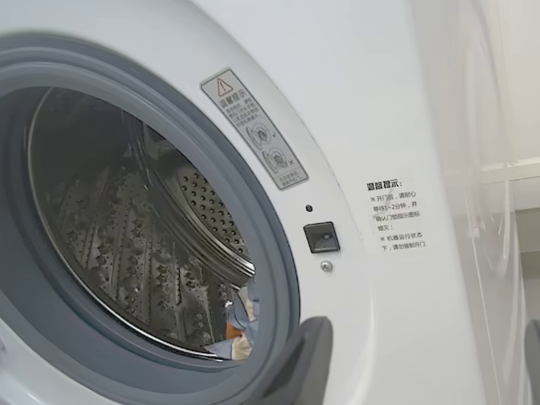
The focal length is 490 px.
Q: Estimate the extra distance from the camera to the point at (116, 259) compared with the point at (354, 377). Answer in a sentence.
A: The point at (116, 259) is farther from the camera than the point at (354, 377) by 33.7 centimetres.
Q: The point at (366, 150) is how far from the point at (156, 377)? Answer in a sentence.
A: The distance separating the point at (156, 377) and the point at (366, 150) is roughly 36.1 centimetres.
Q: Give me the difference in range between the point at (156, 377) and the point at (366, 150), the first being farther. Answer in a sentence.
A: The depth gap between the point at (366, 150) and the farther point at (156, 377) is 24.1 centimetres.
Q: What is the true 3D distance from the point at (116, 259) to the point at (506, 275)? Answer in a sentence.
A: The Euclidean distance from the point at (116, 259) to the point at (506, 275) measures 50.1 centimetres.
Q: Please estimate how far the point at (354, 377) lies from the point at (181, 286). Answer in a sentence.
A: Taking depth into account, the point at (354, 377) and the point at (181, 286) are 42.0 centimetres apart.
Q: Out of the point at (329, 123) and the point at (181, 286), which one is the farther away? Answer in a sentence.
A: Of the pair the point at (329, 123) and the point at (181, 286), the one farther out is the point at (181, 286).
Q: What's the range from the camera to the point at (506, 275)? Answer in a sentence.
A: In this image, the depth of the point at (506, 275) is roughly 47.7 centimetres.
